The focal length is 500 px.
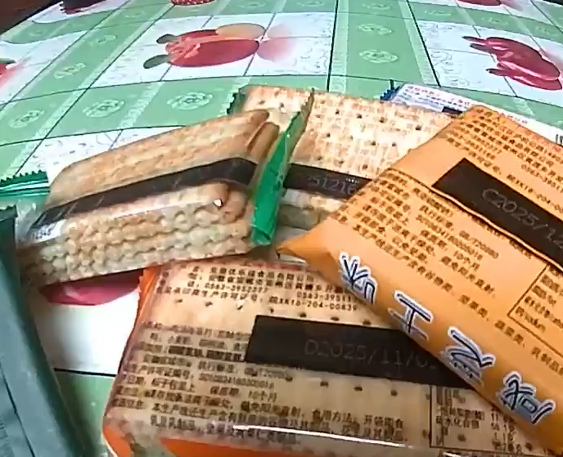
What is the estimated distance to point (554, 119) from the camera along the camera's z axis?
24.4cm

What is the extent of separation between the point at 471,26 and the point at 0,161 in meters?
0.34

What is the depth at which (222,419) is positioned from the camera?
10.0cm

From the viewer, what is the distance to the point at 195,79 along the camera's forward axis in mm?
279

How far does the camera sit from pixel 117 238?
5.22 inches

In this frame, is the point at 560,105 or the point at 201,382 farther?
the point at 560,105

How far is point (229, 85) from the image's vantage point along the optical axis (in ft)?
0.88

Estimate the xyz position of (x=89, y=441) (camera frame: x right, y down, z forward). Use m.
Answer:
(-0.051, 0.053, 0.116)

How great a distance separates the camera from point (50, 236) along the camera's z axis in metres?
0.14

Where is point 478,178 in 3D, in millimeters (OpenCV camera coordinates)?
(48, -14, 118)

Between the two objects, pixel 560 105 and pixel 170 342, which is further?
pixel 560 105

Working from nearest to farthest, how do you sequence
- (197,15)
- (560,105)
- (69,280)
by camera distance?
(69,280)
(560,105)
(197,15)

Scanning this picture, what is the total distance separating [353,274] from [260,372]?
0.03 m

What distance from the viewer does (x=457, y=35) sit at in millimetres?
343

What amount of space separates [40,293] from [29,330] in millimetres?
48

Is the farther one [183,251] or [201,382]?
[183,251]

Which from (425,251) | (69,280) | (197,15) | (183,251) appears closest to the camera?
(425,251)

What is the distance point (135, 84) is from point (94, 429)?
217mm

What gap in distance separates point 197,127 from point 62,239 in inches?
2.05

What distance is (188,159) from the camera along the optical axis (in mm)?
137

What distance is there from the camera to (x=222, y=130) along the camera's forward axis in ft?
0.47

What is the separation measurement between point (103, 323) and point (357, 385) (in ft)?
0.27

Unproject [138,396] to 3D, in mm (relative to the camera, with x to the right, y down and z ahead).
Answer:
(-32, 36, 105)
